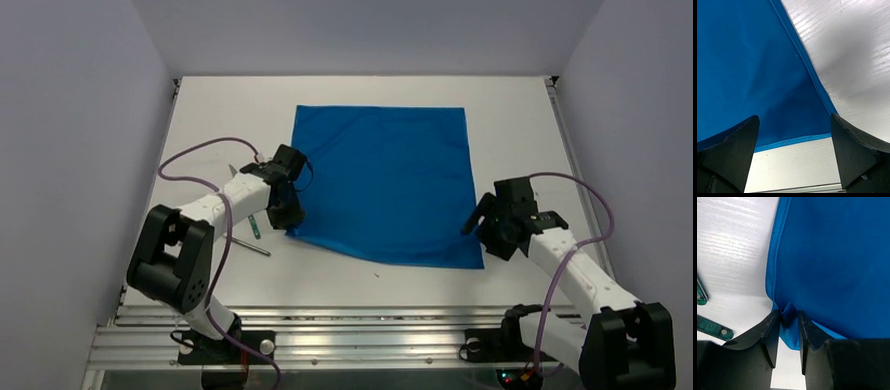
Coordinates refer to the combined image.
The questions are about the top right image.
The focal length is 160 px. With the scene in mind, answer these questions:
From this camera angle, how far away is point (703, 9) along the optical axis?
0.172 meters

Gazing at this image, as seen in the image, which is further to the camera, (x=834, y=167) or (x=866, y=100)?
(x=834, y=167)

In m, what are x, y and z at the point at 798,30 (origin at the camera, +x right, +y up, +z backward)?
(0.004, 0.063, -0.151)

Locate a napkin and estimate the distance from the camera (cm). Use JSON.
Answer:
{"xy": [731, 60], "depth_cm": 19.1}

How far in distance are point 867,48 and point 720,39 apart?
6.16 inches

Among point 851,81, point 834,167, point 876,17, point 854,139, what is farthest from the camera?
point 834,167

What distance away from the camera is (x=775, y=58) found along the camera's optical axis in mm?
170

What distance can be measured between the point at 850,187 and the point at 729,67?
17.7 cm

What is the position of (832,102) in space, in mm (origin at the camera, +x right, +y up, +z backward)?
(43, -7, -174)

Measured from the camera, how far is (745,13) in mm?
159

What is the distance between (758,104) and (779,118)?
3.3cm

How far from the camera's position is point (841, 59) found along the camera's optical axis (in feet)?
0.492

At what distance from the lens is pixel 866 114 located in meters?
0.167

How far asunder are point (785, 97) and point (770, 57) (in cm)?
4.9

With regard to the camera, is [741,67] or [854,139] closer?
[854,139]

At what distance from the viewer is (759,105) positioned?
8.15 inches

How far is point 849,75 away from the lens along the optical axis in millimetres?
155

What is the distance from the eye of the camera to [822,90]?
17.0cm
